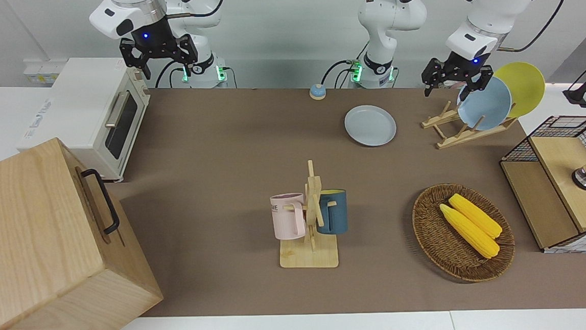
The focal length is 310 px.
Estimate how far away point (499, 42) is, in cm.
64.6
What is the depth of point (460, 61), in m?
0.70
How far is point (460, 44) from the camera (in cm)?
63.6
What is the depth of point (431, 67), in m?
0.75
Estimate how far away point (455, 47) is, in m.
0.64
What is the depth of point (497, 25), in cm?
61.2
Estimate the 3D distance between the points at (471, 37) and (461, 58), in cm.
6.4
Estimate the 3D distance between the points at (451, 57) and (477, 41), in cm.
8.8
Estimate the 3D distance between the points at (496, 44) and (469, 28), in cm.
6.7
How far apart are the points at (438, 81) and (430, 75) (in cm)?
2.5
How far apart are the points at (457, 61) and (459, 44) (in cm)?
7.8
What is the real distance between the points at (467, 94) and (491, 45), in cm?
17.7
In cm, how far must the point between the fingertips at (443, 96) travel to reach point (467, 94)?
5.5
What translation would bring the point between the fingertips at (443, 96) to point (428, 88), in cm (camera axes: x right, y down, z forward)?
-5.0, -1.7, -2.3
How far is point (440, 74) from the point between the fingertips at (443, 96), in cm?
7.0
